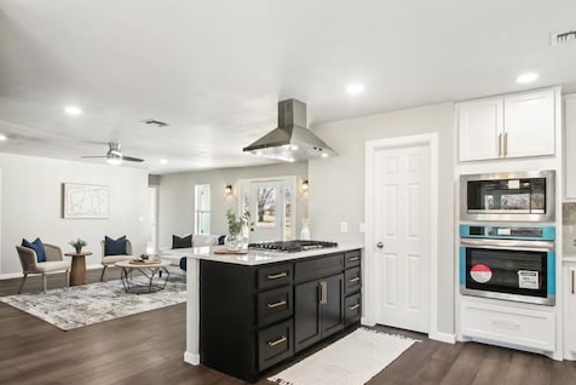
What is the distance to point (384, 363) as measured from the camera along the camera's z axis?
3.21 metres

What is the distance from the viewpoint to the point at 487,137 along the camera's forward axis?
3.77 metres

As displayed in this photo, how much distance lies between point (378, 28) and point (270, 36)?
0.68 m

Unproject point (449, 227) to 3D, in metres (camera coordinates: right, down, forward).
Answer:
(1.61, 0.35, 3.88)

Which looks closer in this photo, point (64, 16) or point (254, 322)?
point (64, 16)

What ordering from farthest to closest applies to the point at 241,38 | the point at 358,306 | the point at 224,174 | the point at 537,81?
the point at 224,174 → the point at 358,306 → the point at 537,81 → the point at 241,38

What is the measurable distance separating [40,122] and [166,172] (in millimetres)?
5707

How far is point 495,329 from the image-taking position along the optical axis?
3634mm

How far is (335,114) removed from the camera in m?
4.38

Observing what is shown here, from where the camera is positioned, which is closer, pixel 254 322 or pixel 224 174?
pixel 254 322

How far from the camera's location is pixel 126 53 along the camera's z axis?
108 inches

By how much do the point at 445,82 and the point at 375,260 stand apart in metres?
2.00

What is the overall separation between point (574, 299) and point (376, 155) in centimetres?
222

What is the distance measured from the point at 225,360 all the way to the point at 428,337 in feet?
7.14

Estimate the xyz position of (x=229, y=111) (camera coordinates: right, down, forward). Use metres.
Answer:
(-0.69, -0.92, 4.35)

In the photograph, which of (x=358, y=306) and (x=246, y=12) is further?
(x=358, y=306)

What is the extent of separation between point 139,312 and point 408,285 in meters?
3.30

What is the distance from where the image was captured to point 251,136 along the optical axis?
5.67 meters

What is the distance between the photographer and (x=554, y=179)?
135 inches

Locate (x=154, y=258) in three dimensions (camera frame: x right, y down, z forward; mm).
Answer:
(-2436, 1200, 6687)

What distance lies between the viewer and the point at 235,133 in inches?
216

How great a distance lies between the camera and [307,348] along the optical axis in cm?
345

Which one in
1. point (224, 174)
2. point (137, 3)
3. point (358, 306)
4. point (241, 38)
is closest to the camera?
point (137, 3)
